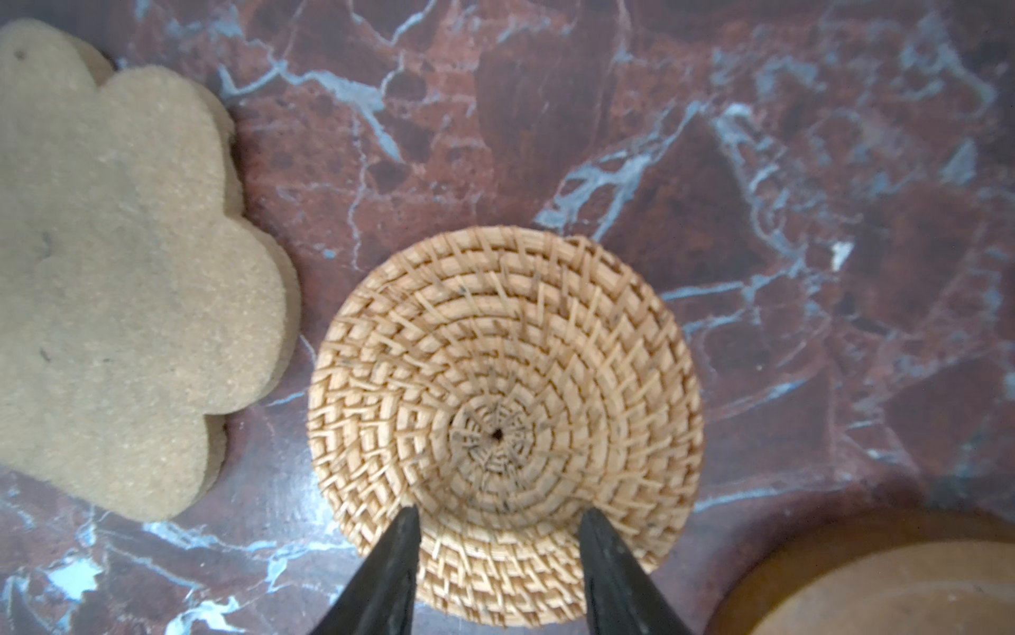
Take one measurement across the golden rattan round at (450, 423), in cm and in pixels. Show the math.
Actual span ≈ 10.7 cm
Edge pixels: (307, 417), (703, 435)
Span in the image = √((703 - 307)² + (435 - 417)²) = 396 px
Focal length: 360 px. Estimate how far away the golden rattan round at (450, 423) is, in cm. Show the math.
Depth = focal length × actual span / span in the image = 360 × 10.7 / 396 = 9.7 cm
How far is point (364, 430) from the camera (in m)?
0.10
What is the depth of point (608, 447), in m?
0.09
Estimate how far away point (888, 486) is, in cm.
9.3
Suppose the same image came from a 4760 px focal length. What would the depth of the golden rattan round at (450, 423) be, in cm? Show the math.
Depth = focal length × actual span / span in the image = 4760 × 10.7 / 396 = 128.6 cm
